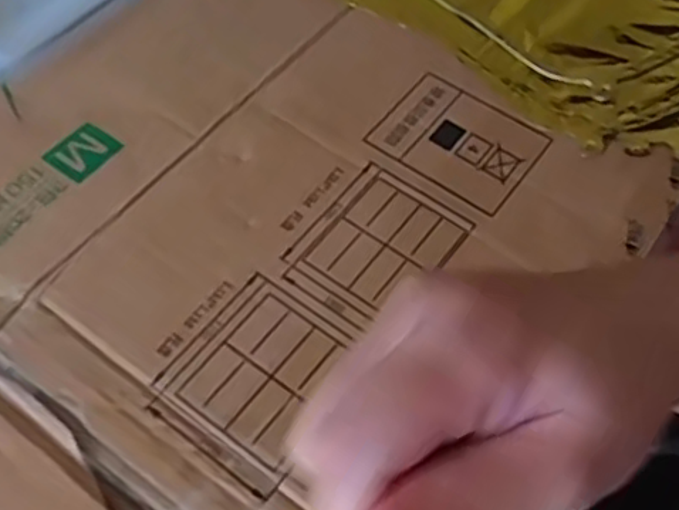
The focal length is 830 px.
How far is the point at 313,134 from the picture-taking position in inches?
19.19

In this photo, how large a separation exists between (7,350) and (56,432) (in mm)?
53

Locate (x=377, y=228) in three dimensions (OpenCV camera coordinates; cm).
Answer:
(2.1, -1.5, 45.1)

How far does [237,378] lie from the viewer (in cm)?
41.7

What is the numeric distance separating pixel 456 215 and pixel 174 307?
153 millimetres

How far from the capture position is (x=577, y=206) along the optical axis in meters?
0.446

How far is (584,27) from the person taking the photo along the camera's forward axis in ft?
1.700

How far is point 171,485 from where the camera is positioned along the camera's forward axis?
15.58 inches

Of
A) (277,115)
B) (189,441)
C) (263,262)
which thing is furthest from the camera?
(277,115)

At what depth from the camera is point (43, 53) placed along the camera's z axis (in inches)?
21.65

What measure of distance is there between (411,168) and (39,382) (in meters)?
0.214

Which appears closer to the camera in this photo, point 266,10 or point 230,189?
point 230,189

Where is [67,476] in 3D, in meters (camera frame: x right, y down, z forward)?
(-0.118, 0.096, 0.403)

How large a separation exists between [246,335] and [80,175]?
14.5cm

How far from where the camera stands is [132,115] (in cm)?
50.8

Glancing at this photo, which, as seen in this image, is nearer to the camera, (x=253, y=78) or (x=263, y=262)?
(x=263, y=262)

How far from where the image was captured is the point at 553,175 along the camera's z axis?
456 millimetres

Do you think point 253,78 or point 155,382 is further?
point 253,78

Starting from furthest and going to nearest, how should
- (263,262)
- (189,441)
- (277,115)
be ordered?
(277,115)
(263,262)
(189,441)

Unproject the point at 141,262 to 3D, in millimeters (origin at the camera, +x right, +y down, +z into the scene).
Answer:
(-100, 2, 453)

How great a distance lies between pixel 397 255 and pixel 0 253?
0.208 m

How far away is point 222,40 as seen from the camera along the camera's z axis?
53.5 cm

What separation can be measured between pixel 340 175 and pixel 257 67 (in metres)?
0.099
